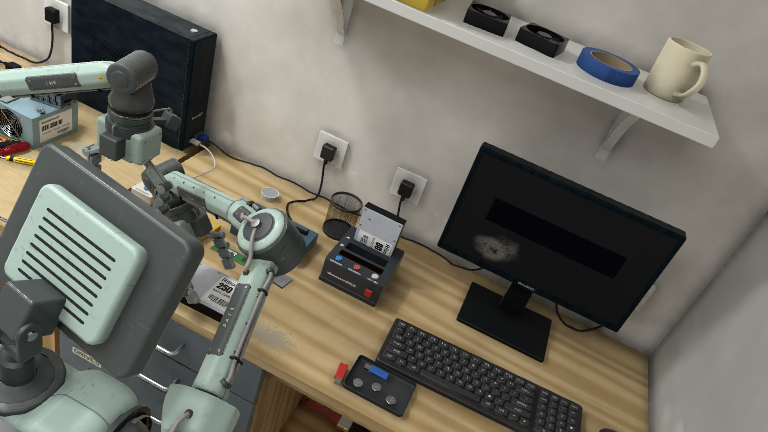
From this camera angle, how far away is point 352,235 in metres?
1.437

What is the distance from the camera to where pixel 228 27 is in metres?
1.511

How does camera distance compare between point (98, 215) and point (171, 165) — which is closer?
point (98, 215)

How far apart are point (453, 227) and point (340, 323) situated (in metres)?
0.335

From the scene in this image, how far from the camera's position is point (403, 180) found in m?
1.507

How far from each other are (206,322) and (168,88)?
2.215 ft

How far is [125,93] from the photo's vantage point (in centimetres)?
84.7

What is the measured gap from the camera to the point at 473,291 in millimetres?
1489

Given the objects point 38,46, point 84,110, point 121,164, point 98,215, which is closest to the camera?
point 98,215

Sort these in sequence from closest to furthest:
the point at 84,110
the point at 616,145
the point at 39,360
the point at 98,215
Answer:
the point at 98,215, the point at 39,360, the point at 616,145, the point at 84,110

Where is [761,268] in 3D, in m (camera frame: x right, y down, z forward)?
(0.735, 0.102, 1.163)

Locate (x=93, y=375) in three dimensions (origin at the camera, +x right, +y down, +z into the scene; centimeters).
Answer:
(-36.1, 19.8, 74.1)

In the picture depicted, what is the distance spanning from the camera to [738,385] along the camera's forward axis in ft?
3.439

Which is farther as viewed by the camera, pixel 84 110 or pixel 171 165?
pixel 84 110

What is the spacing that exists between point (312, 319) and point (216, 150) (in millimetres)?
656

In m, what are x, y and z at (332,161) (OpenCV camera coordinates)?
(-0.136, -0.144, 1.573)

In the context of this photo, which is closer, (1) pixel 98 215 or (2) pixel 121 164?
(1) pixel 98 215

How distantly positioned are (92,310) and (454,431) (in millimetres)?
727

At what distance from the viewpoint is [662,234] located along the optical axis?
3.932 feet

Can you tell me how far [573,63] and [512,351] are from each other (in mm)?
655

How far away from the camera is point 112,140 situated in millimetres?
878

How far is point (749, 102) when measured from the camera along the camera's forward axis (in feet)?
3.847

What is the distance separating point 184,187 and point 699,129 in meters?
0.889
